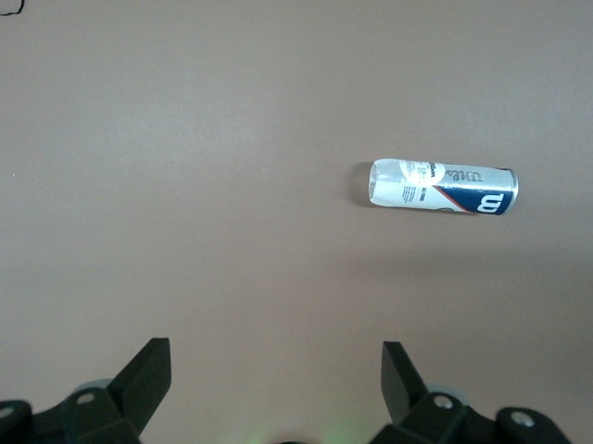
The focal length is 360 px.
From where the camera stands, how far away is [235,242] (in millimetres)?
635

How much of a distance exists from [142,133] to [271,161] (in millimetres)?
225

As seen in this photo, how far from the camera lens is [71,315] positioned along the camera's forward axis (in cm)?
66.7

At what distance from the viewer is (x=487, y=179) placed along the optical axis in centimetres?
53.8

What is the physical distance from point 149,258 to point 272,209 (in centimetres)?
24.1

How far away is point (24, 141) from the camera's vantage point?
614 mm

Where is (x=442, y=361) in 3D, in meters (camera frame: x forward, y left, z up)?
(0.661, -0.265, -0.251)

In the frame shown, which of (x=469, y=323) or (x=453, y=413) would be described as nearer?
(x=453, y=413)

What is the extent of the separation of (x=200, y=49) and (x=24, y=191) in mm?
398

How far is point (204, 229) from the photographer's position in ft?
2.07

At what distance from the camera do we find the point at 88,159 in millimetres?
616

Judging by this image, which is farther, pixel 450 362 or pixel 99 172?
pixel 450 362

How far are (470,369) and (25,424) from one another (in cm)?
71.9

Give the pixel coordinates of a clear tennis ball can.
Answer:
[441, 187]

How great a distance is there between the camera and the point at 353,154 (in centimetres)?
60.4

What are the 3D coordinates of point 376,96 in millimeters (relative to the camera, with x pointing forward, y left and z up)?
(587, -127, 212)

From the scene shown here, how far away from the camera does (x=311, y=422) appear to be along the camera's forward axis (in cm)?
69.1

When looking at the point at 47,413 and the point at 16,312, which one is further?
the point at 16,312
